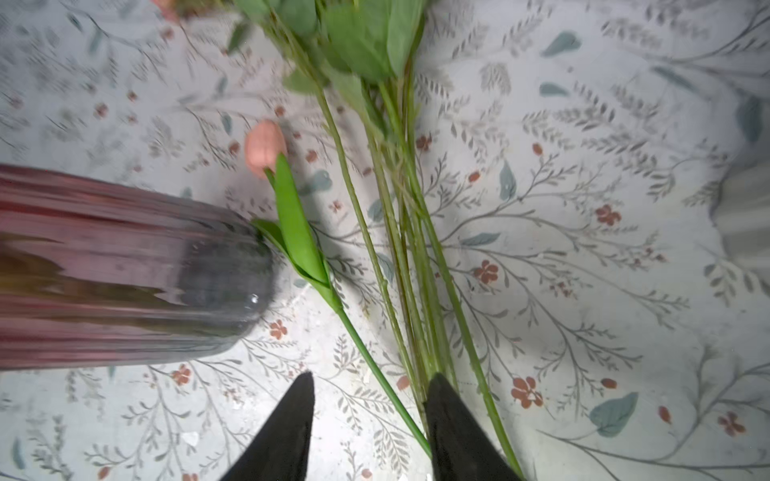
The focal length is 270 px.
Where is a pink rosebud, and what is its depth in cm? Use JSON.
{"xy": [266, 142], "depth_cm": 21.0}
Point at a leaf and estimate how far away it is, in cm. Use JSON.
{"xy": [610, 415], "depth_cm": 16.6}
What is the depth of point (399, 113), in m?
0.175
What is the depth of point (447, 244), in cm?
20.2
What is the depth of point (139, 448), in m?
0.212
